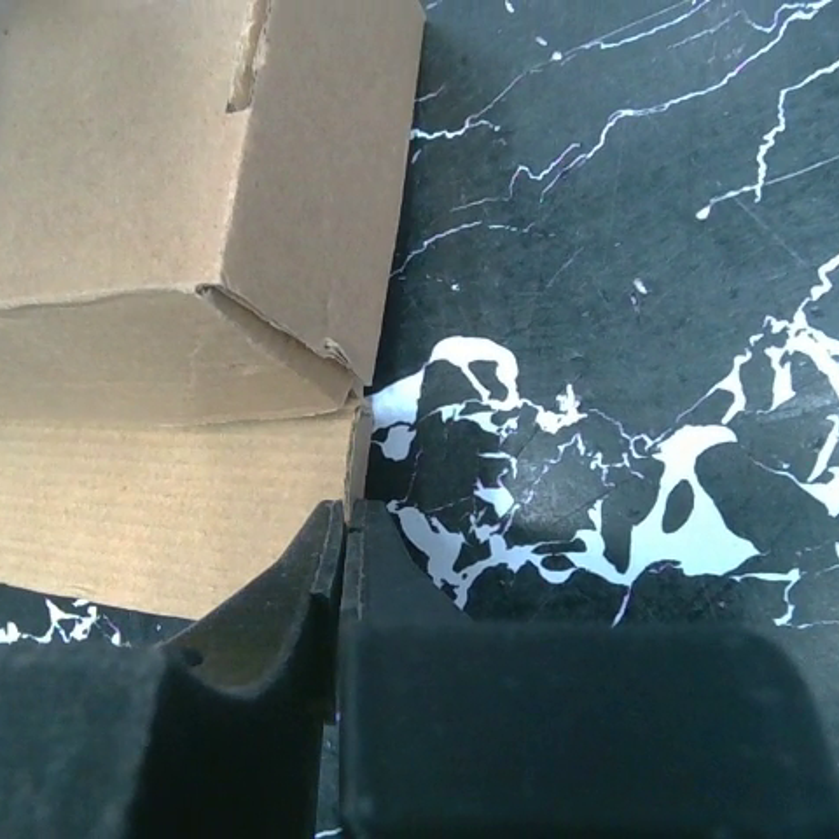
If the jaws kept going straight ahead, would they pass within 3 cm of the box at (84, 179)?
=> No.
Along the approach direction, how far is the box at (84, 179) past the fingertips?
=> 3.6 cm.
